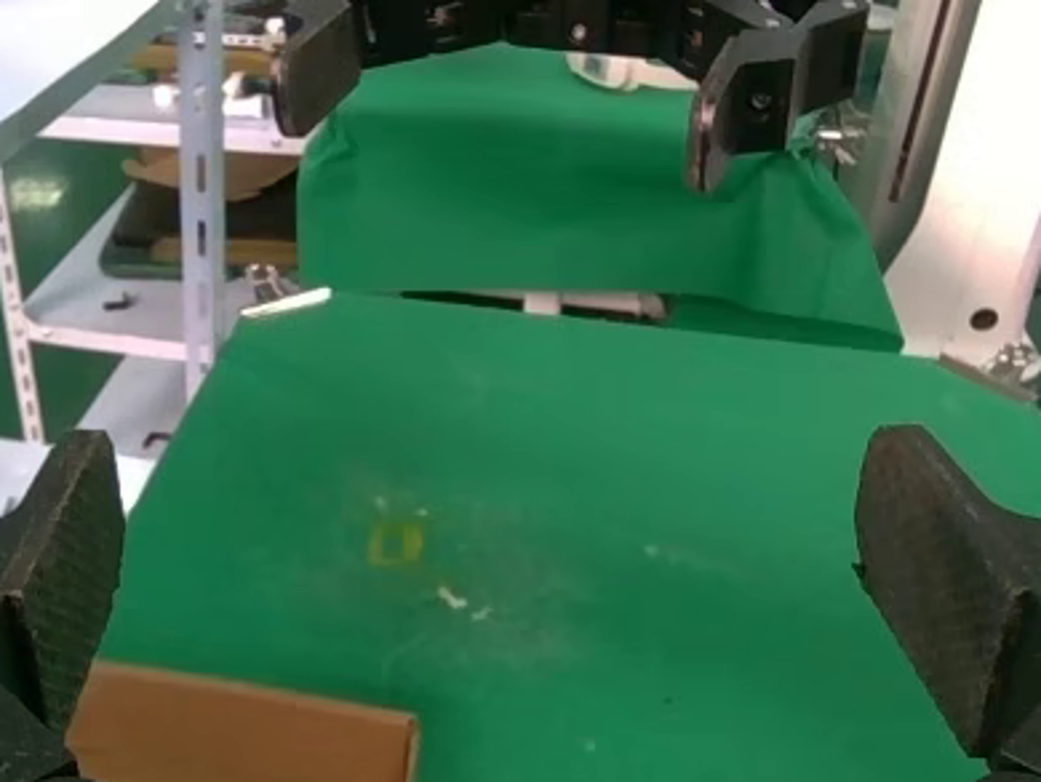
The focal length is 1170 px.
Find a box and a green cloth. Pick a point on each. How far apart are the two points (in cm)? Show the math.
Box: pixel (257, 772), depth ≈ 53.8 cm
Green cloth: pixel (492, 174), depth ≈ 136.5 cm
Offset in the image plane ≈ 46.2 cm
Depth offset = 136.5 - 53.8 = 82.7 cm
Straight-line distance = √(offset in the image plane² + depth offset²) = √(46.2² + 82.7²) = 94.7 cm
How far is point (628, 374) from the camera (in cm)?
84.1
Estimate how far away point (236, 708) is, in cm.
52.0
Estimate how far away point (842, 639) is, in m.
0.634
